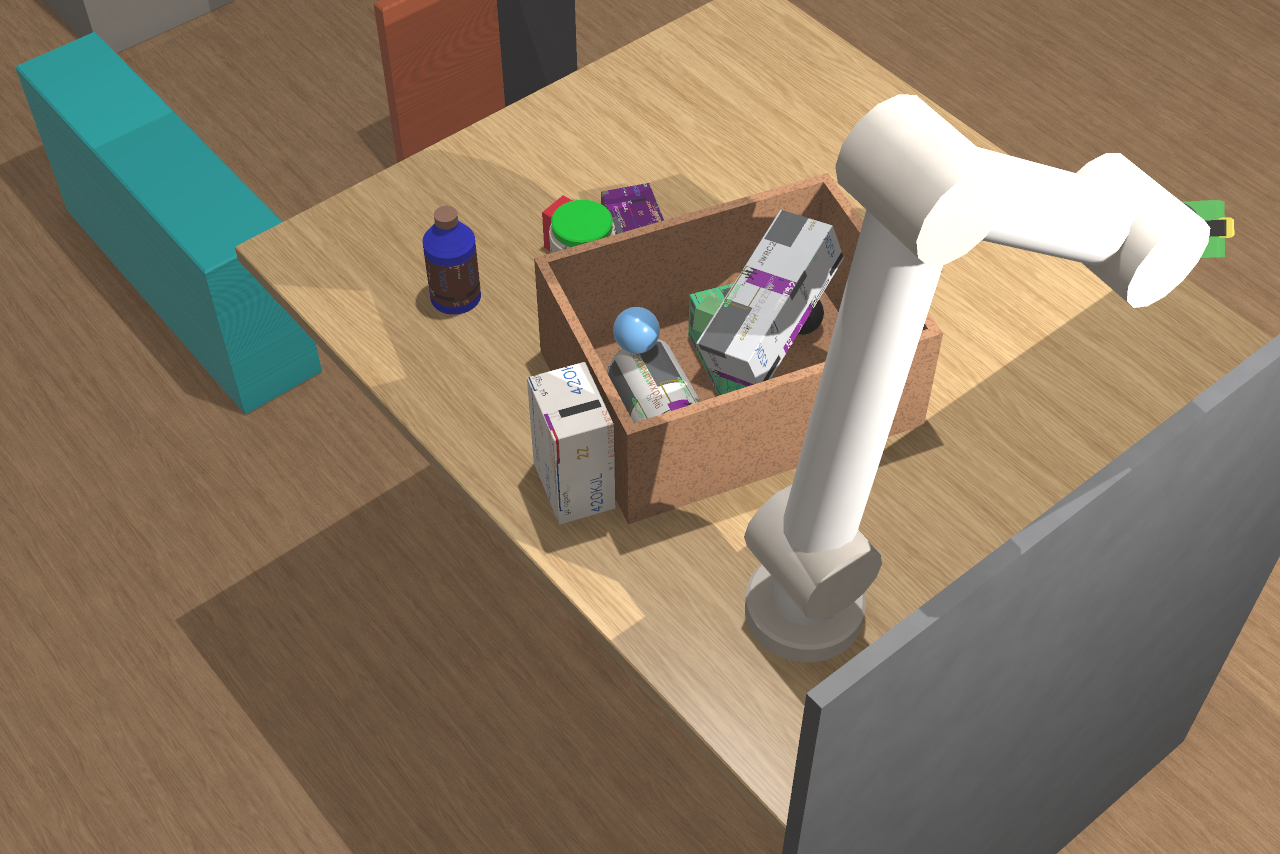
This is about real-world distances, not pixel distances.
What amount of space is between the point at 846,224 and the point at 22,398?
192.4 centimetres

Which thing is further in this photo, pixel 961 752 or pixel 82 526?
pixel 82 526

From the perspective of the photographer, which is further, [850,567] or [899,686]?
[850,567]

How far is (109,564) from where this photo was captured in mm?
3047

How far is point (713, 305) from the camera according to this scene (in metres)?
2.052

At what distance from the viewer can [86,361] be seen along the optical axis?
3.360 meters

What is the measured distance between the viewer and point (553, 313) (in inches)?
79.55

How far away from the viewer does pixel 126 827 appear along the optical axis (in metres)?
2.718

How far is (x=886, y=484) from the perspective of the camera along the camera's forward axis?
202.3 cm

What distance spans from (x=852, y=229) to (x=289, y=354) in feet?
4.945

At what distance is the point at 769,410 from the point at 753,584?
0.665ft

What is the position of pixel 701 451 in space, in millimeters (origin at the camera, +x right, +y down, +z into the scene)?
(71, 28, 1934)

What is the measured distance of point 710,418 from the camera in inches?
74.52

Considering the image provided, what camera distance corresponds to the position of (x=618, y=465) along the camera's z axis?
1940 millimetres

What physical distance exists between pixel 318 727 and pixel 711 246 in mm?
1211

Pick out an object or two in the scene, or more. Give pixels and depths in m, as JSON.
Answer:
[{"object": "ball", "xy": [636, 330], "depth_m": 1.995}, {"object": "bottle", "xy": [451, 263], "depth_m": 2.128}]

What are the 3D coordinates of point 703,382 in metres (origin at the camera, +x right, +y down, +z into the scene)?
(0.081, -0.057, 2.123)

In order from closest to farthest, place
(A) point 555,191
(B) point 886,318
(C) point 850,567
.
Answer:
(B) point 886,318 → (C) point 850,567 → (A) point 555,191
